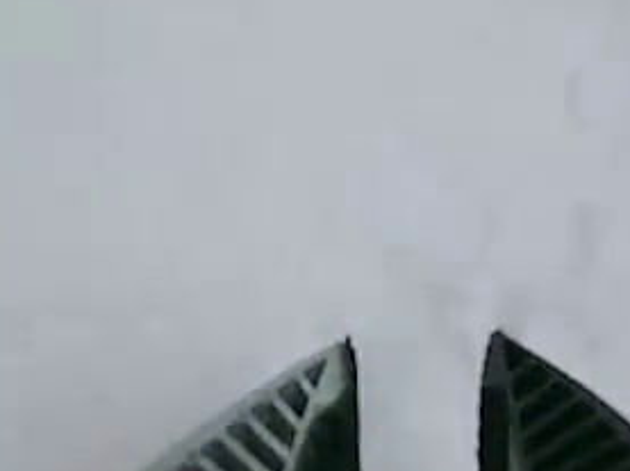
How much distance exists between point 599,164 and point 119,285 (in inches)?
4.29

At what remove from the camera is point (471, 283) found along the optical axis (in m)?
0.201

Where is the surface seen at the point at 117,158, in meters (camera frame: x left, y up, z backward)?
(0.048, 0.019, -0.258)

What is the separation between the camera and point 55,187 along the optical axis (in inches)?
10.25

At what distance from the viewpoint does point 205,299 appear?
0.225 m

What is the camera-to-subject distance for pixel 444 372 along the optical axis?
7.63 inches

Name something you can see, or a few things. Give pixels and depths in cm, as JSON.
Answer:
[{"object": "white table", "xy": [35, 35], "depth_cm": 29.5}]

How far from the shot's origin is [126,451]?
21.4 centimetres

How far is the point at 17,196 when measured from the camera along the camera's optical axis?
26.3 cm

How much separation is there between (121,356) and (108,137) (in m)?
0.063

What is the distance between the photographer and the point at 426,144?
22.3 cm

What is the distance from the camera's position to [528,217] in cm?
20.4

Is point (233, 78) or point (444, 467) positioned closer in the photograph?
point (444, 467)

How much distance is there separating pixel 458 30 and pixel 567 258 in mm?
68

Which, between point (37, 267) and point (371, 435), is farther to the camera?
point (37, 267)

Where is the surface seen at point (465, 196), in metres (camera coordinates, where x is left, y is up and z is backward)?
(-0.031, 0.008, -0.212)

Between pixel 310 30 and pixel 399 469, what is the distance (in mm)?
115
